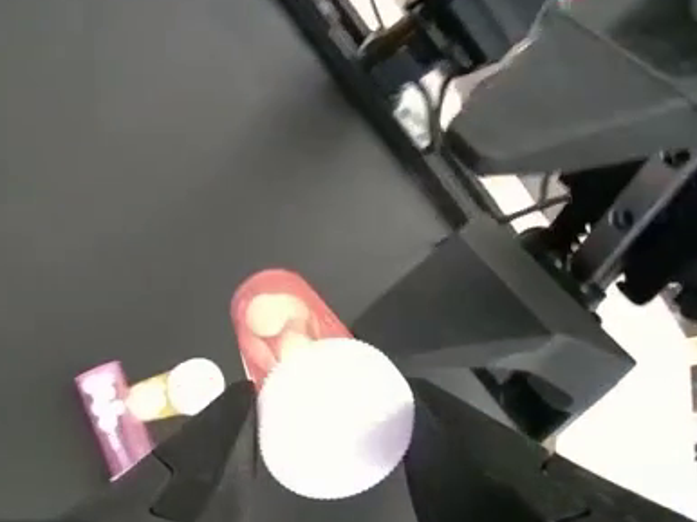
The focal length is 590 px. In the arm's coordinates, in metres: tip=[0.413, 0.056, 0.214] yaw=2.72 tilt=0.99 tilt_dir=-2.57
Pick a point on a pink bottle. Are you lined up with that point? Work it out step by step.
Pink bottle: pixel (334, 418)
Where the gripper would land if it went straight down: (326, 401)
Error right in the image ≈ -0.007 m
Error up in the image ≈ -0.006 m
Image right, in the arm's axes = (cos(yaw), sin(yaw)) = (cos(2.72), sin(2.72)) = (-0.912, 0.409)
Image up, in the arm's axes = (-sin(yaw), cos(yaw)) = (-0.409, -0.912)
Move = error right × image right + error up × image up = -0.007 × (-0.912, 0.409) + (-0.006) × (-0.409, -0.912) = (0.009, 0.003) m
New position = tip + move = (0.413, 0.056) + (0.009, 0.003) = (0.422, 0.059) m
Length of the move = √(0.009² + 0.003²) = 0.009 m
Lined up (within 0.02 m)? 0.009 < 0.02, so yes
